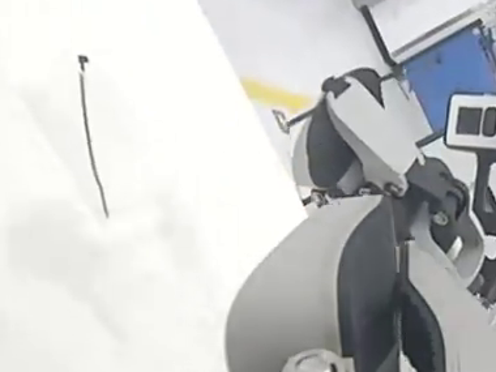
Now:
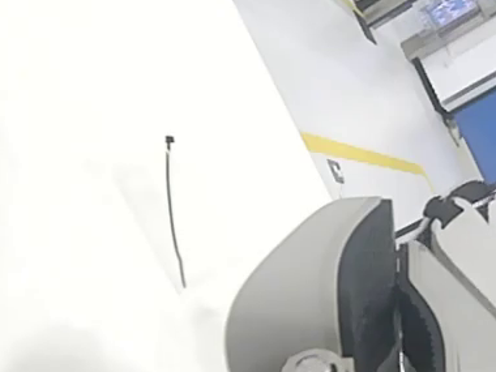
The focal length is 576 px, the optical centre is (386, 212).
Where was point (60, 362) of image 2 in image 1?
out of view
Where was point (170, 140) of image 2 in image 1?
[83, 60]
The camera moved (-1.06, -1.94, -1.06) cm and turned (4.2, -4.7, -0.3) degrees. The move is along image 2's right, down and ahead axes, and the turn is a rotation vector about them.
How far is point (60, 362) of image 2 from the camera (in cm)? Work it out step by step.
Match in image 1: out of view, so can't triangulate
Estimated depth ≈ 28.5 cm
